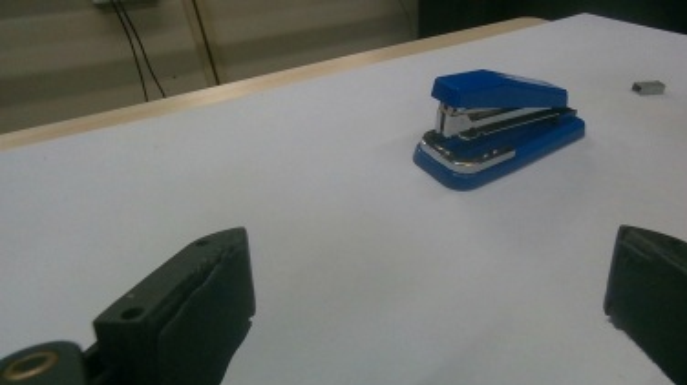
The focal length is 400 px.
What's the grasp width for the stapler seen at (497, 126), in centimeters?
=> 6.8 cm
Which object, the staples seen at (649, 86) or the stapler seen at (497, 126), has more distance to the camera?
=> the staples
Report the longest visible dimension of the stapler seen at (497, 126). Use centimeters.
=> 10.9 cm
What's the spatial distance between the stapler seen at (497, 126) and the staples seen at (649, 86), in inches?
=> 7.9 in
